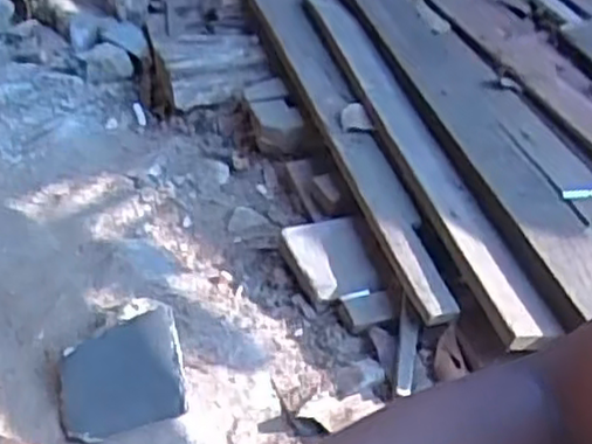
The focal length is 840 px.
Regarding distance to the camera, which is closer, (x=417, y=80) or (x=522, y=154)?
(x=522, y=154)

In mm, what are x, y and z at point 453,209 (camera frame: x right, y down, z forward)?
(162, -12, 866)

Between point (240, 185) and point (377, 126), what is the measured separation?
0.598 ft

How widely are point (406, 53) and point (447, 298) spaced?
1.425ft

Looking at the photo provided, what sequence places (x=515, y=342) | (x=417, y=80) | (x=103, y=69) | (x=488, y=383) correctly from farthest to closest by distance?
(x=103, y=69)
(x=417, y=80)
(x=515, y=342)
(x=488, y=383)

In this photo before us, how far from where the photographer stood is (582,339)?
301 mm

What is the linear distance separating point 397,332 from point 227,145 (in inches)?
16.50

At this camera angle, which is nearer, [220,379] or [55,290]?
[220,379]

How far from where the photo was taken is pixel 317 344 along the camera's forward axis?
82.3 centimetres

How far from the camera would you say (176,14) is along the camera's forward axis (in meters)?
1.32

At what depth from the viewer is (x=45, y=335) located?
2.803 feet

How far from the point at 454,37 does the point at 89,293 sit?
61.4 cm

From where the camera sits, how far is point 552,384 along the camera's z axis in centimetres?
28.9

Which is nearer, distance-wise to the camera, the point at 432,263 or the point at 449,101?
the point at 432,263

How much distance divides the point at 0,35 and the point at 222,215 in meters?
0.60

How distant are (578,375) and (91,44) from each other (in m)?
1.17

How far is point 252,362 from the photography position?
814 millimetres

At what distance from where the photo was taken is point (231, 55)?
120.7cm

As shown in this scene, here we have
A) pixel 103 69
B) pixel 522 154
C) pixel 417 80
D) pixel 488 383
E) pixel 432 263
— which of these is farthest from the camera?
pixel 103 69

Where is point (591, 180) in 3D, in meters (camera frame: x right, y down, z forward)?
(0.327, -0.045, 0.928)

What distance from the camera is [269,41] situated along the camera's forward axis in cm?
119.2

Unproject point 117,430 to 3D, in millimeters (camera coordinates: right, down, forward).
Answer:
(-160, 188, 747)

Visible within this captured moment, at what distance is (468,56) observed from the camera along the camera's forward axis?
112.2 cm
